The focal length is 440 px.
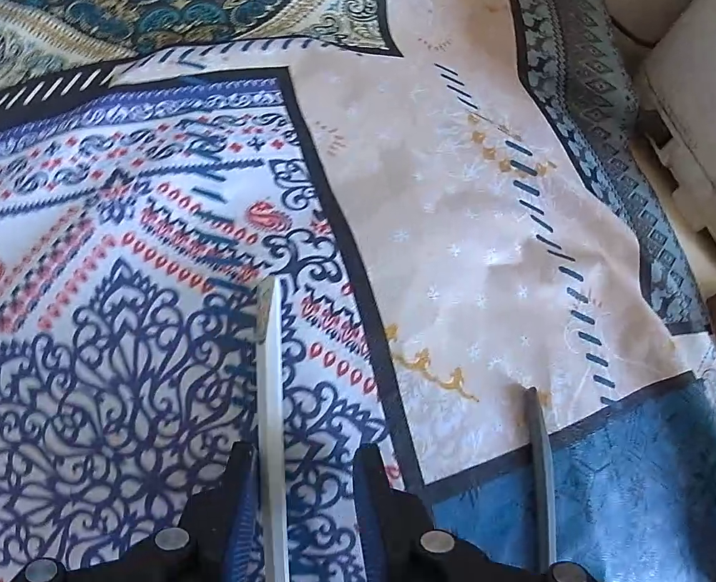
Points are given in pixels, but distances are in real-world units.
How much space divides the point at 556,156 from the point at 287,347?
0.653 feet

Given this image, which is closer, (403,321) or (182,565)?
(182,565)

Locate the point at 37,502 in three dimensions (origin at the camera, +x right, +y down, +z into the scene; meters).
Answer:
(-0.096, 0.061, 0.095)

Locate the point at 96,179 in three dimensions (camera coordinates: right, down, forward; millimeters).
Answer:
(-100, -47, 147)

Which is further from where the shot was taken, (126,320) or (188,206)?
(188,206)

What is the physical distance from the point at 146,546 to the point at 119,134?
0.161 m

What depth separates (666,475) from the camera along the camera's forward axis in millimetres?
163

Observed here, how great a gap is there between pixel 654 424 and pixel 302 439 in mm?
170

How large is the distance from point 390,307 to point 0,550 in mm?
156

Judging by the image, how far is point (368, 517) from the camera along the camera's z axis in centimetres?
9.0

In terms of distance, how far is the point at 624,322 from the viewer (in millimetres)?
188

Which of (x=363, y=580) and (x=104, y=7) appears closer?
(x=363, y=580)

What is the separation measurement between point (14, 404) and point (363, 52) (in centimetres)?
23.9

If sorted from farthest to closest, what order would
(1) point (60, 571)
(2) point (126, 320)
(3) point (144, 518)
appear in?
(2) point (126, 320) > (3) point (144, 518) > (1) point (60, 571)

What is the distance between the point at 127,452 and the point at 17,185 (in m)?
0.119

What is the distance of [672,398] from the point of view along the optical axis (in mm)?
175

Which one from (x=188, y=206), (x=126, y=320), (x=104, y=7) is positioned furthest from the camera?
(x=104, y=7)

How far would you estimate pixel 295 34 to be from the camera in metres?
0.212

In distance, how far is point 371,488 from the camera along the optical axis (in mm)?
92

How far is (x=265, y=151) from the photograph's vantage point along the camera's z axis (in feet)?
0.564

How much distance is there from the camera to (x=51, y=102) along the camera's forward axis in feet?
0.525

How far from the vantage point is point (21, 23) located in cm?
16.3

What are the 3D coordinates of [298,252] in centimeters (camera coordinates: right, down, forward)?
(-2.1, -1.4, 15.3)
